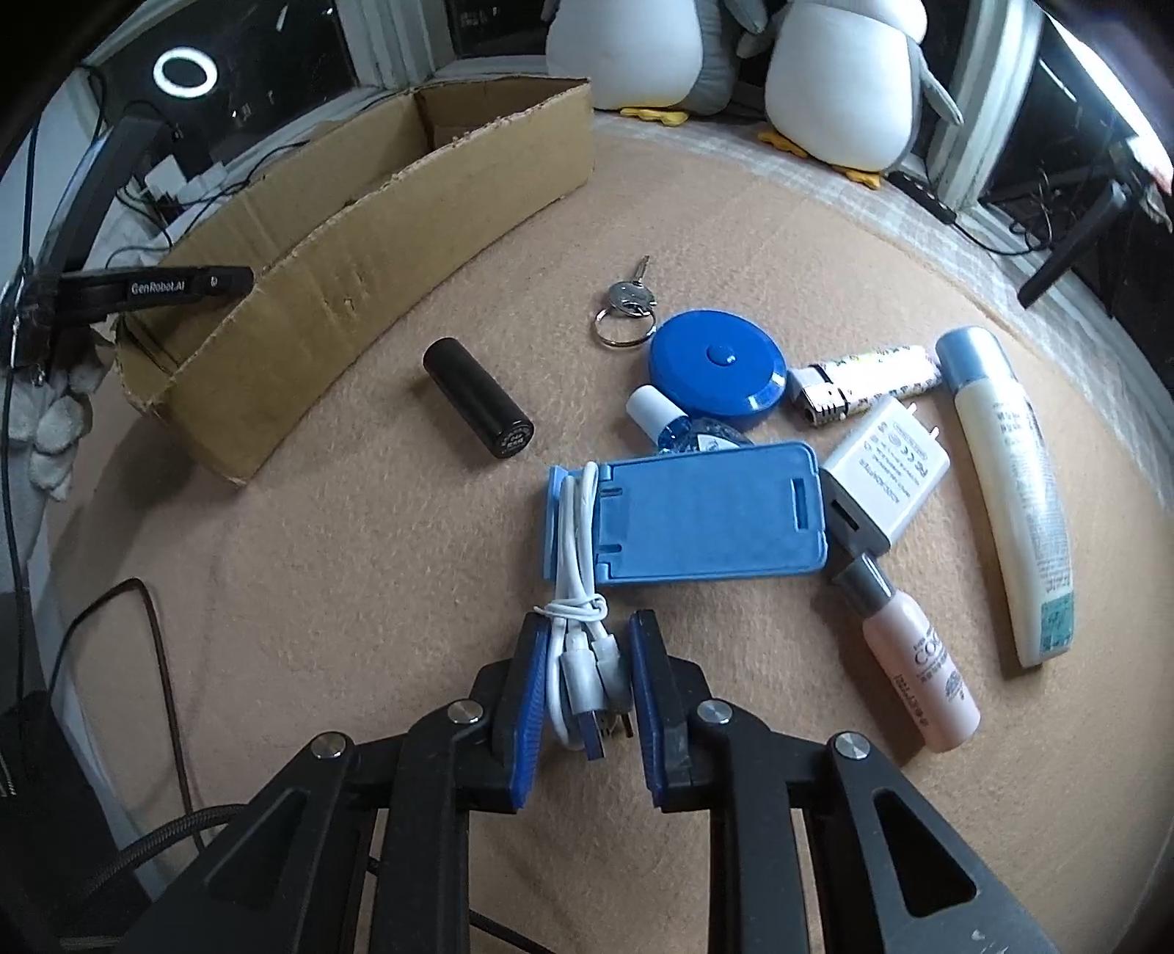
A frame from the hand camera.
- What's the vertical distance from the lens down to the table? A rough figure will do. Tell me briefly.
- The camera is 5 in above the table.
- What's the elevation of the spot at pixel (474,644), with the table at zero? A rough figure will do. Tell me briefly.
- The spot at pixel (474,644) is 0 in above the table.
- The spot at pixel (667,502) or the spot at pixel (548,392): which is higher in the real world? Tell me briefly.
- The one that's higher is the spot at pixel (667,502).
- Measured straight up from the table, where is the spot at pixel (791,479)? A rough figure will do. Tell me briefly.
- The spot at pixel (791,479) is 1 in above the table.
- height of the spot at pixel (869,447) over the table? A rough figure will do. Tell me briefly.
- Relative to the table, the height of the spot at pixel (869,447) is 1 in.
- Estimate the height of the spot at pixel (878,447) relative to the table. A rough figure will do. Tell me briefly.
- Measured up from the table, the spot at pixel (878,447) is at 1 in.
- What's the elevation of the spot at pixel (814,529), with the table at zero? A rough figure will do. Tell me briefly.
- Relative to the table, the height of the spot at pixel (814,529) is 1 in.
